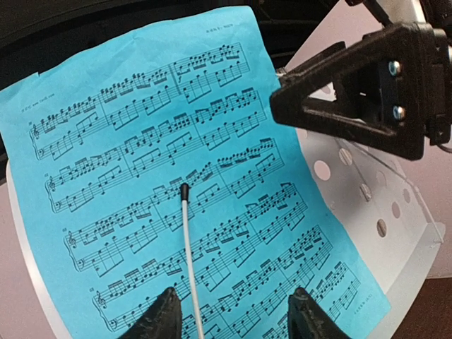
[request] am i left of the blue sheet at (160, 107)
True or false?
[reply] False.
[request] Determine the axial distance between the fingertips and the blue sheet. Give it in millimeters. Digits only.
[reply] 97
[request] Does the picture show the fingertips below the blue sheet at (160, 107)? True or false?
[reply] True.
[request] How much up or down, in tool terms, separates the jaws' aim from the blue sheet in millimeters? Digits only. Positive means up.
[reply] +66
